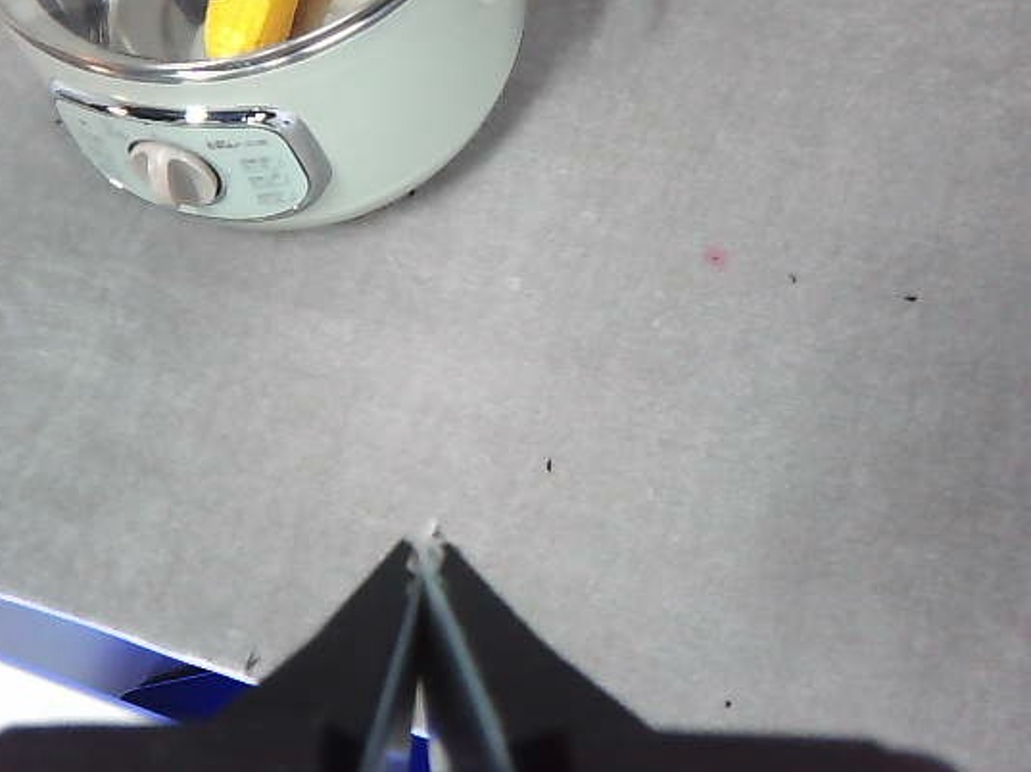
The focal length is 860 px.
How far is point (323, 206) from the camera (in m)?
0.41
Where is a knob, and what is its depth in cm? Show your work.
Location: (179, 179)
Edge pixels: (131, 162), (219, 191)
Size in the image = √((219 - 131)² + (191 - 162)²) = 93 px
Physical size ≈ 3.9 cm
Distance from the camera = focal length × physical size / size in the image = 860 × 3.9 / 93 = 36.1 cm
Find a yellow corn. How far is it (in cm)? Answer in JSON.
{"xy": [252, 20], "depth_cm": 39.4}
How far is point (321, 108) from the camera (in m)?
0.36
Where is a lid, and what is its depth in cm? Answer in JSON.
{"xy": [137, 6], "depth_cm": 46.8}
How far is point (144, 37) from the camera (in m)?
0.47
